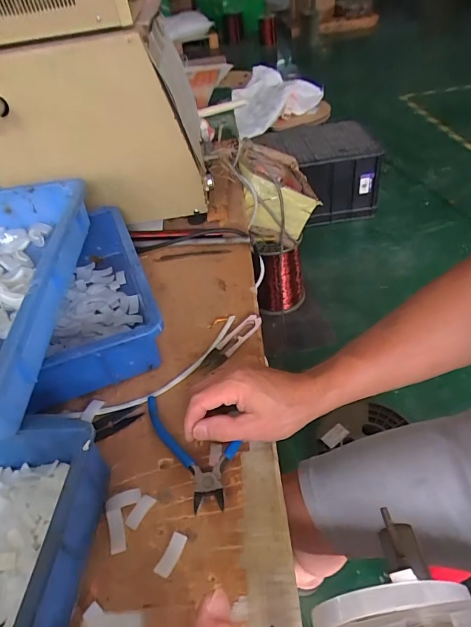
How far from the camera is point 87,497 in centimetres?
32.8

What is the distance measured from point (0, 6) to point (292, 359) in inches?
46.25

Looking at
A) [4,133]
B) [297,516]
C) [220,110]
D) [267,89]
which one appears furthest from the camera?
[267,89]

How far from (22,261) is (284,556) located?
0.44m

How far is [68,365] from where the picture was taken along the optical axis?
0.41 metres

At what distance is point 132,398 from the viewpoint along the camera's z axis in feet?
1.50

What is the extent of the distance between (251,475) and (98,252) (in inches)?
17.12

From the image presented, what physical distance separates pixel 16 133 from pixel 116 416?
1.430ft

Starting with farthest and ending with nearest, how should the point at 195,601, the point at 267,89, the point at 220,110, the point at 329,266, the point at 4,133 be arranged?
the point at 267,89
the point at 329,266
the point at 220,110
the point at 4,133
the point at 195,601

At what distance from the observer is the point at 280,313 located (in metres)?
1.54

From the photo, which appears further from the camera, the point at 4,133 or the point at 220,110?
the point at 220,110

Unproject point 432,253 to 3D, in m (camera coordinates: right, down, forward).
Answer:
(0.856, -0.262, 1.761)

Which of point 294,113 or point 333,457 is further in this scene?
point 294,113

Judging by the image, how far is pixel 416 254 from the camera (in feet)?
5.78

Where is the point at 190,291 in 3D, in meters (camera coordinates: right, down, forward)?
(-0.064, -0.031, 0.573)

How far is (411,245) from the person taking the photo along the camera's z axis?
1.79 m

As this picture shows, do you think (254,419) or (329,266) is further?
(329,266)

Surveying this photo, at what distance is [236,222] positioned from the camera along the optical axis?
693mm

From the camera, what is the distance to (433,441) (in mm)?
458

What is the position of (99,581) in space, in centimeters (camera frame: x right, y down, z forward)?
(-11.1, 21.8, 32.9)

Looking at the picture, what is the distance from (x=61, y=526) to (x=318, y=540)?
1.248 feet

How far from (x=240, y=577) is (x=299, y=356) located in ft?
3.73

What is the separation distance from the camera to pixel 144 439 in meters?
0.41
